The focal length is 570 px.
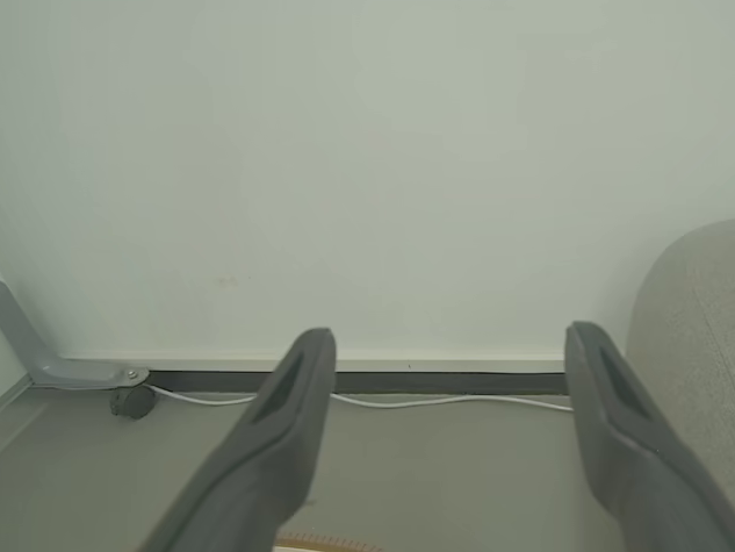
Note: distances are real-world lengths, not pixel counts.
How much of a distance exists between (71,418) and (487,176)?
0.828 meters

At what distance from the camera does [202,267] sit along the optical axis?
90.4 cm

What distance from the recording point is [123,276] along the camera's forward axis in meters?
0.951

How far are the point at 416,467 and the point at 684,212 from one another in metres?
0.484

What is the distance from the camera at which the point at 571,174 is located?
67.6 cm

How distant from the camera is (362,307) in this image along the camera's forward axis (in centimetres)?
86.5

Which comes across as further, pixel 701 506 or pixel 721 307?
pixel 721 307

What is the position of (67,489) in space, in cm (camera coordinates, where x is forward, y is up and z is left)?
(88.4, -31.5, 43.8)

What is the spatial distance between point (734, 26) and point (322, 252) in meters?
0.571

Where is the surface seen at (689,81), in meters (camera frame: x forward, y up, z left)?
(0.588, 0.213, -0.349)

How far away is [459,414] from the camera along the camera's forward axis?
2.798 feet

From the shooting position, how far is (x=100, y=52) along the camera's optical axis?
0.759 metres

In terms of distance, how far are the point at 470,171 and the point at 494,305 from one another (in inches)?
7.99

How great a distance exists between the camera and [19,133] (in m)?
0.854

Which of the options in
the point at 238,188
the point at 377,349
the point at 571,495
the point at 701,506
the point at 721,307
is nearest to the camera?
the point at 701,506

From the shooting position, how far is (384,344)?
35.09 inches

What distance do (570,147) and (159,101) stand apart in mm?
522

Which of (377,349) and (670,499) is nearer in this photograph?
(670,499)

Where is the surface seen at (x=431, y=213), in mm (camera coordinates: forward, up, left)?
(754, 83, -84)

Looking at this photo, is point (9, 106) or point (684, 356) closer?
point (684, 356)

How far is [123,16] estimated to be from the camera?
0.727 metres

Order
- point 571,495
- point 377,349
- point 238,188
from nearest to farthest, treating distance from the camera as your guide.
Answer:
point 571,495 < point 238,188 < point 377,349

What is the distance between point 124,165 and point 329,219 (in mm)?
293
